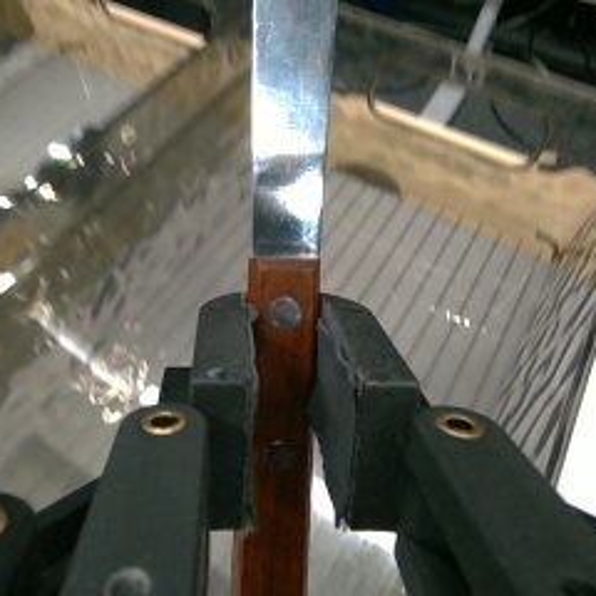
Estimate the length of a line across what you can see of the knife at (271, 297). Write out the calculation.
Real size ≈ 1.2 cm
Edges: (246, 296), (318, 299)
Size in the image = √((318 - 246)² + (299 - 296)²) = 72 px
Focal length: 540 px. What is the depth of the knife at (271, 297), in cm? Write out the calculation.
Depth = focal length · real size / size in the image = 540 · 1.2 / 72 = 9.0 cm
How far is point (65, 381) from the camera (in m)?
0.218
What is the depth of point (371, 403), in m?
0.069
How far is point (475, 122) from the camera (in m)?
0.246
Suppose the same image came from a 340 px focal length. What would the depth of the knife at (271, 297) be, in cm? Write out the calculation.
Depth = focal length · real size / size in the image = 340 · 1.2 / 72 = 5.7 cm
